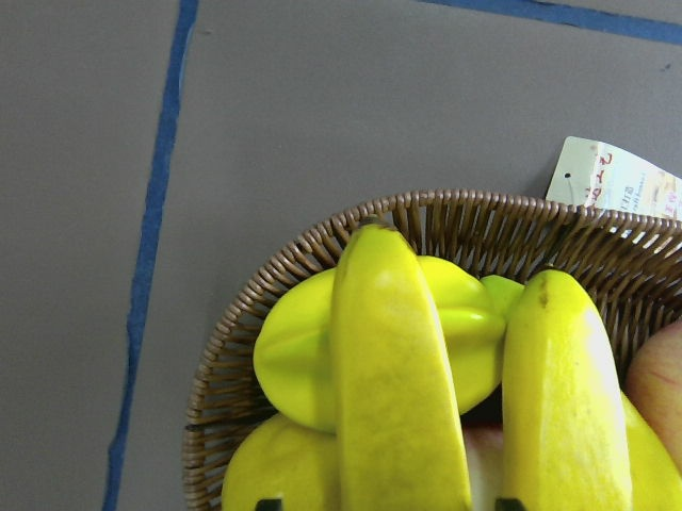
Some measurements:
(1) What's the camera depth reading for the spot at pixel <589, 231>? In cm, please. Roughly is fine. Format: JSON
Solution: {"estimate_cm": 21}
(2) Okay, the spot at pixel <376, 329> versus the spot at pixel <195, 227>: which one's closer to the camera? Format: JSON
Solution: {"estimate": "spot at pixel <376, 329>"}
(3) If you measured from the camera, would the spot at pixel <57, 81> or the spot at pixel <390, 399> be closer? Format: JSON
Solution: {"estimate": "spot at pixel <390, 399>"}
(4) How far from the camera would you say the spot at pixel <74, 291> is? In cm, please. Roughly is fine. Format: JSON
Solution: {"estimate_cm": 25}
